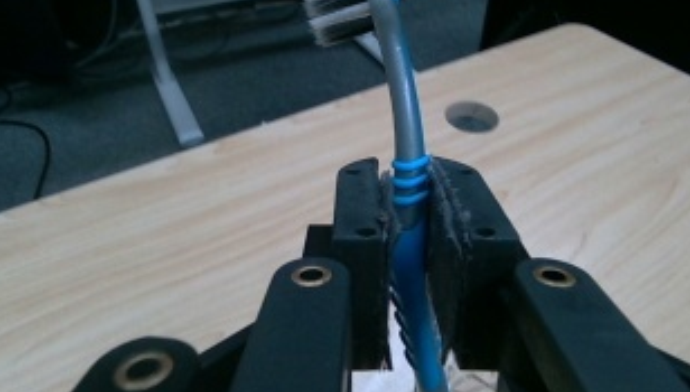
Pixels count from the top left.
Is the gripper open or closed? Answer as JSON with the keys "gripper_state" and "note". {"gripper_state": "closed", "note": "The jaws are closed on an object held between them."}
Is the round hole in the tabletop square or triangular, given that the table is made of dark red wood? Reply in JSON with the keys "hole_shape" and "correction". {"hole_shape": "round", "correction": "The hole is neither square nor triangular, and the tabletop is a light wood colour, not dark red."}
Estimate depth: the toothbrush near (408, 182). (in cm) 9.5 cm
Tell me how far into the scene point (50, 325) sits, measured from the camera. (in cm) 29.6 cm
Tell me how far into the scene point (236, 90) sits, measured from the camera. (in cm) 159.2 cm
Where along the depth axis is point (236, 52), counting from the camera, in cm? 175.8 cm
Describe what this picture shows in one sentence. A black two-jawed gripper holds a blue and grey toothbrush upright by its handle above a light wood-coloured table, with a dark carpeted floor behind.
